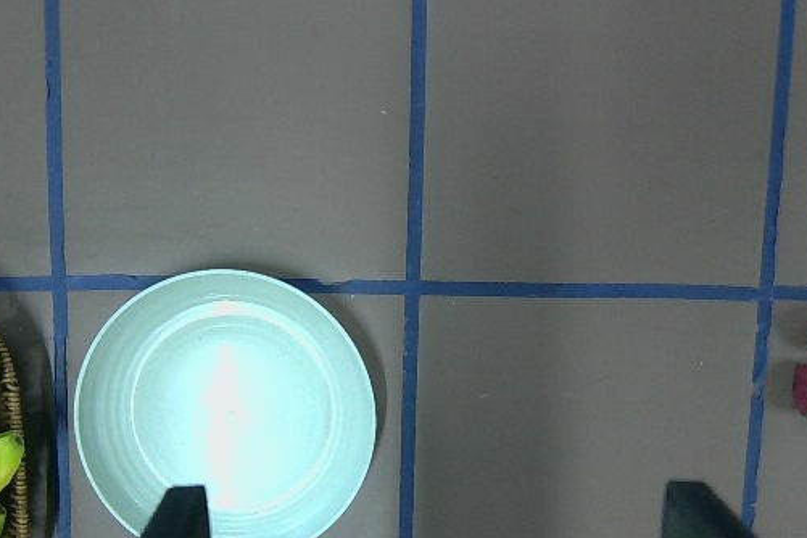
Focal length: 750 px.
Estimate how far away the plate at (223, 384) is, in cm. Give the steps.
Real size: about 19.8 cm
Opposite edges: (83, 361), (367, 467)
Size in pixels = sqrt((367 - 83)^2 + (467 - 361)^2) = 303 px
Distance from the camera = focal length * real size / size in pixels = 750 * 19.8 / 303 = 49.0 cm
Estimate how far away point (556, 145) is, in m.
0.500
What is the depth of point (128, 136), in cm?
50.0
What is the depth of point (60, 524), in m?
0.529
